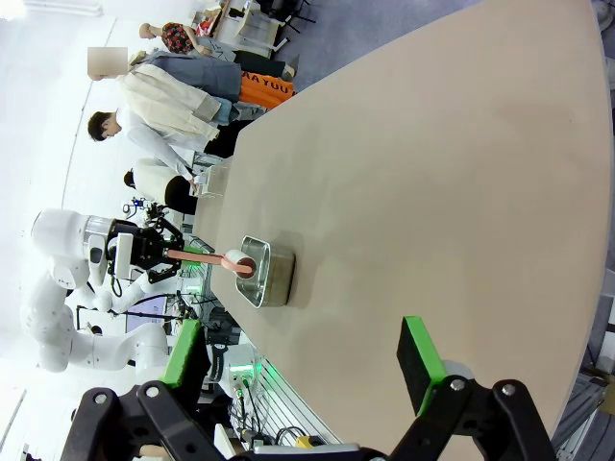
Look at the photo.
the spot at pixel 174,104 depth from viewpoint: 5.5 feet.
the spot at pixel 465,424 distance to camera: 0.3 feet.
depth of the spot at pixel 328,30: 9.6 feet.
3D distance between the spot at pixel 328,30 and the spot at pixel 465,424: 11.4 feet.
